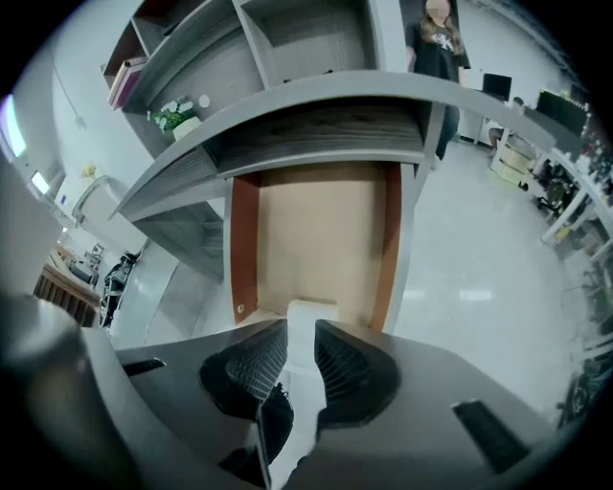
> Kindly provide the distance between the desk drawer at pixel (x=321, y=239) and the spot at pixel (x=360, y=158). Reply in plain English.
The actual distance between the desk drawer at pixel (x=321, y=239) and the spot at pixel (x=360, y=158) is close to 10.0 centimeters.
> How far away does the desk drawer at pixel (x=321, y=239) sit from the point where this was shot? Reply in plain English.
Along the camera's viewing axis, the desk drawer at pixel (x=321, y=239) is 17.4 centimeters out.
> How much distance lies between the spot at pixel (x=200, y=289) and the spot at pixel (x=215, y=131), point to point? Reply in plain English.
The straight-line distance between the spot at pixel (x=200, y=289) and the spot at pixel (x=215, y=131) is 97.4 centimeters.
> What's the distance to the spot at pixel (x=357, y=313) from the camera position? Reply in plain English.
From where the picture was taken, the spot at pixel (x=357, y=313) is about 17.1 centimeters away.
